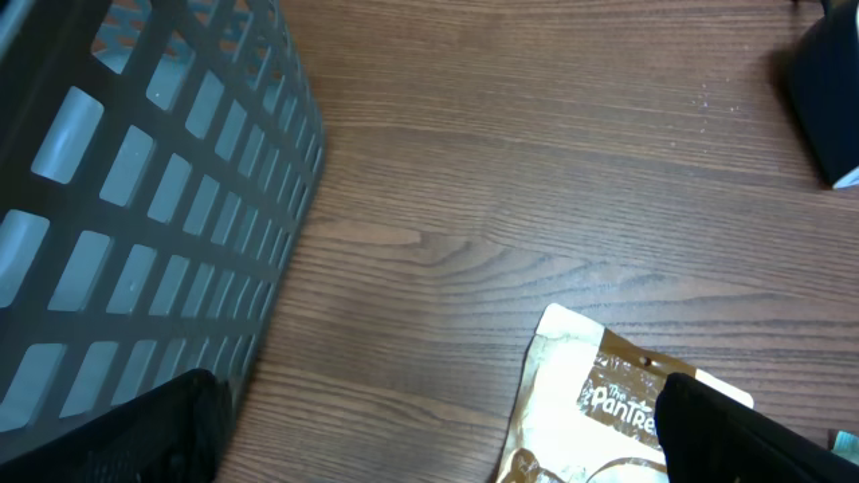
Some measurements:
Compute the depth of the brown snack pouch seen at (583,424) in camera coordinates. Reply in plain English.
Around 30.6 cm.
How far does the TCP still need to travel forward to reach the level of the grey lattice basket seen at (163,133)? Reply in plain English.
9.4 cm along the approach axis.
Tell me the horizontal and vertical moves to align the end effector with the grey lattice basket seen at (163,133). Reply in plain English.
I'd say 10.1 cm to the left and 3.7 cm up.
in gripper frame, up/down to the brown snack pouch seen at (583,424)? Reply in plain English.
Estimate: 17.8 cm down.
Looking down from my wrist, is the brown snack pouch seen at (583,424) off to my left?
No.
